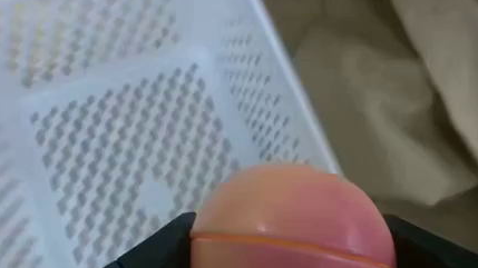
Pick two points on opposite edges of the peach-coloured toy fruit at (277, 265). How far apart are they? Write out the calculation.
Actual size ≈ 4.7 cm
Opposite edges: (192, 265), (394, 265)
Size in pixels = 394 - 192 = 202 px
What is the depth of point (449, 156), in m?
0.199
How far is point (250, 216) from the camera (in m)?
0.081
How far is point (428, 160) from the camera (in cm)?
19.7
